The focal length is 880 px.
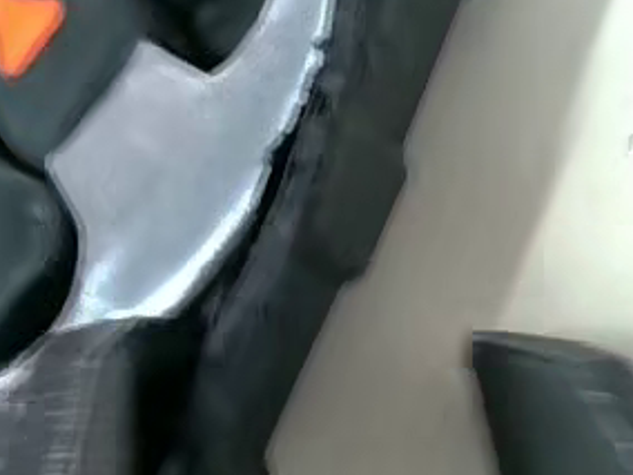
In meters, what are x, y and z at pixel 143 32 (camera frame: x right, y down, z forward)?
(-0.024, -0.029, 0.125)

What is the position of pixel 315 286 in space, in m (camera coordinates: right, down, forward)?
(0.000, 0.006, 0.106)

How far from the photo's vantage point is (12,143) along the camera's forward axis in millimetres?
130

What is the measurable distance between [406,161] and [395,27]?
23 millimetres

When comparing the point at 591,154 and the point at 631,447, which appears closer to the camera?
the point at 631,447

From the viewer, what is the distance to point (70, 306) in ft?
0.382

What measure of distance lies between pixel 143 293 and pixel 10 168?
0.115 feet

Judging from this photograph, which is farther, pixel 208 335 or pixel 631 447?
pixel 208 335

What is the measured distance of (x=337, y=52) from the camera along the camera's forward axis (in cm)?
10.4

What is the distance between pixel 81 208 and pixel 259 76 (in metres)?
0.031

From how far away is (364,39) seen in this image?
104 millimetres

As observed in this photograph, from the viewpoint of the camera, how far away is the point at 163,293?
10.6 cm

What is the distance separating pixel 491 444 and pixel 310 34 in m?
0.053

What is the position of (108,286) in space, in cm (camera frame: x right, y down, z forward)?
(-2.7, 0.6, 11.3)

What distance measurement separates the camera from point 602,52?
0.119m

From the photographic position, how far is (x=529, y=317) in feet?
0.361

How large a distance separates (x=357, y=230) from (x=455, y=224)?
15mm

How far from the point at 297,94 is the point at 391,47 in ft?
0.040

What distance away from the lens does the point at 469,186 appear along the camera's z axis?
4.72 inches

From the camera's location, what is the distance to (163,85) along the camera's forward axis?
0.119m

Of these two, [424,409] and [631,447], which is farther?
[424,409]
